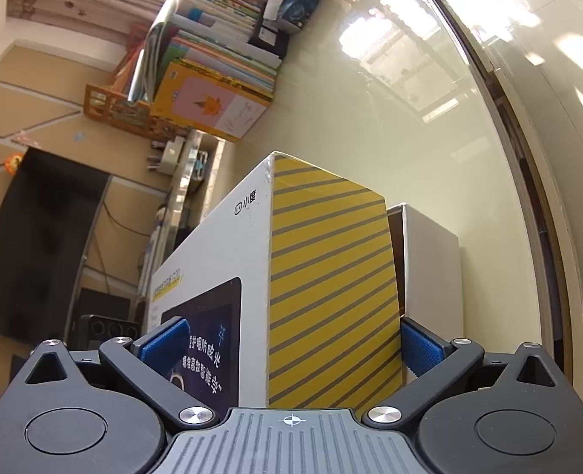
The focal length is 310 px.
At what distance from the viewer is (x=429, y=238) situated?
0.18m

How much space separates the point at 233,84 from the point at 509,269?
60.1 cm

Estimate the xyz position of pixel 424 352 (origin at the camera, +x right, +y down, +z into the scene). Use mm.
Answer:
(45, 39, 97)

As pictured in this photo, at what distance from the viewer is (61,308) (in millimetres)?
1264

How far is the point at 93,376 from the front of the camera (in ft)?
0.23

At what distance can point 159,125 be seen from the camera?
6.034 ft

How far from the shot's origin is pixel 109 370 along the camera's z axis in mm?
72

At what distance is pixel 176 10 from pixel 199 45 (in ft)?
0.46

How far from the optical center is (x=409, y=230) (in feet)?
0.54

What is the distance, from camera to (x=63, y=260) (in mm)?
1350

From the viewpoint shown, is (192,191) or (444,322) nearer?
(444,322)

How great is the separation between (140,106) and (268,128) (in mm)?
1511

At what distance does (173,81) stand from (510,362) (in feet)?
2.26

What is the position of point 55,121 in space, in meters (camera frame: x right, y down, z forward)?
(-1.545, -0.778, 1.569)

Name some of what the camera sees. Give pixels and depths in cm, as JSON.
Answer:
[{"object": "black TV", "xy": [35, 241], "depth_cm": 127.9}]

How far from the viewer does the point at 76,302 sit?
1338 millimetres

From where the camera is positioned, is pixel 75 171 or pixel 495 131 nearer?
pixel 495 131

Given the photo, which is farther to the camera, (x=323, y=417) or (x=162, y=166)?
(x=162, y=166)
